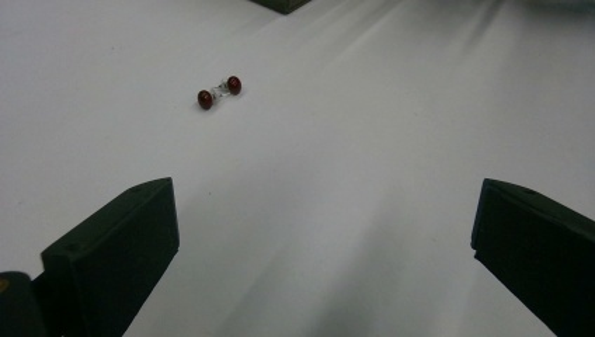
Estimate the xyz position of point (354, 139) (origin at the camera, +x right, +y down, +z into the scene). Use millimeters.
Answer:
(35, -17, 184)

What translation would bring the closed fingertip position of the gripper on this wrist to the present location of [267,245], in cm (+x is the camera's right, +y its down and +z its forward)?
(-2.4, 2.9, 2.9)

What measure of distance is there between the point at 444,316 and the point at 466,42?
0.233 metres

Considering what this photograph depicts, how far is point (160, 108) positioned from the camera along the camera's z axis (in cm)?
19.2

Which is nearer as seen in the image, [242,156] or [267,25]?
[242,156]

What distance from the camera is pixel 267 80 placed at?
21.4cm

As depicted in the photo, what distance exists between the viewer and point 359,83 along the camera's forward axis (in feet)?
0.711

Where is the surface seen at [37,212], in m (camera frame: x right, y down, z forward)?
(-0.125, 0.022, 0.145)

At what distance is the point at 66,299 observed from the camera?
0.054 m

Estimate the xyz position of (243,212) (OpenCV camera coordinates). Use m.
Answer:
(-0.026, 0.022, 0.151)

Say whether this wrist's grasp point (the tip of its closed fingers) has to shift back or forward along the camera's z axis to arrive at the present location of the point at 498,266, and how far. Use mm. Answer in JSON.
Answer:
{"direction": "back", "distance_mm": 32}

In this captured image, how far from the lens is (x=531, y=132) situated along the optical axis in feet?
0.645

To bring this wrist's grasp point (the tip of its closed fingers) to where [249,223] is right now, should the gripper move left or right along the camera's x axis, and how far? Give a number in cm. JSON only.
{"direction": "left", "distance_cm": 3.3}

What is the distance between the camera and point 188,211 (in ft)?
0.490

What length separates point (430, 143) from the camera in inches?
7.29

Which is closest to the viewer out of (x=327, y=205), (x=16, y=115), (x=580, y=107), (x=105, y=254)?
(x=105, y=254)

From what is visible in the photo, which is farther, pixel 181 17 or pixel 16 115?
pixel 181 17

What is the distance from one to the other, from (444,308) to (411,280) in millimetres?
16

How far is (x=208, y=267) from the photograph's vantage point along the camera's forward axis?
0.133 meters

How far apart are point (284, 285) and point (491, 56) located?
25.0 cm

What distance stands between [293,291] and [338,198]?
0.052m

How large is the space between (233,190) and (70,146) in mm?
99

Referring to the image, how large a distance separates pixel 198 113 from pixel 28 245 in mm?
107

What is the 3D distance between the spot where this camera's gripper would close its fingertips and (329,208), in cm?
4.5

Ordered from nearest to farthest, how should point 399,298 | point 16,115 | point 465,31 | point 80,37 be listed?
1. point 399,298
2. point 16,115
3. point 80,37
4. point 465,31

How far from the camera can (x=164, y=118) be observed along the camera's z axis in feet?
0.614

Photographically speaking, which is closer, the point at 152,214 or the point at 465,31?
the point at 152,214
